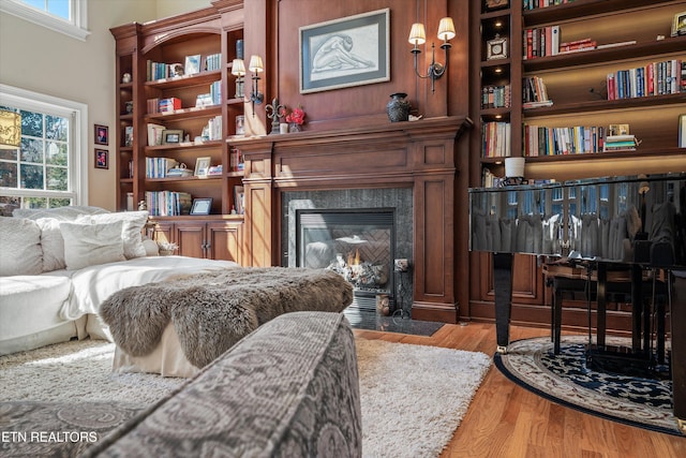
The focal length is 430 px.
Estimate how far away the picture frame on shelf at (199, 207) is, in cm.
497.3
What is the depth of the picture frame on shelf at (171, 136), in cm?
521.5
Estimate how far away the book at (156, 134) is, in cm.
520.3
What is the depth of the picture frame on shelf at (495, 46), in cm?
351.6
